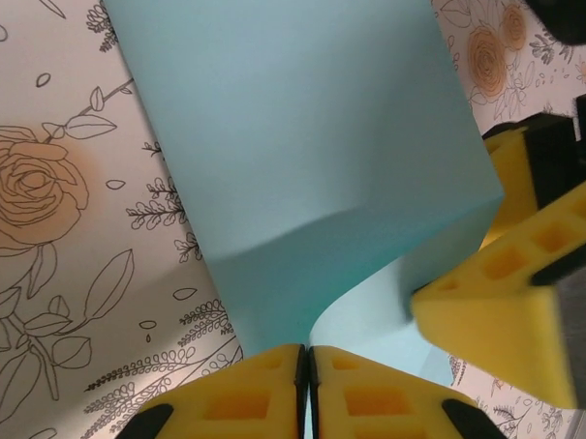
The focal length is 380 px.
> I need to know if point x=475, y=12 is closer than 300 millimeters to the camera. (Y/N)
Y
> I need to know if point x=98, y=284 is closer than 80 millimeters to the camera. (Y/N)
N
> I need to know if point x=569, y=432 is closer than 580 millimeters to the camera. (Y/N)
Y
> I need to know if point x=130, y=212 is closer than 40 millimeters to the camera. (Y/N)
N
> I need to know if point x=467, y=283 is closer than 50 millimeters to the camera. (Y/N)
N
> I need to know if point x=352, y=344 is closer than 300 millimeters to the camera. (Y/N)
Y
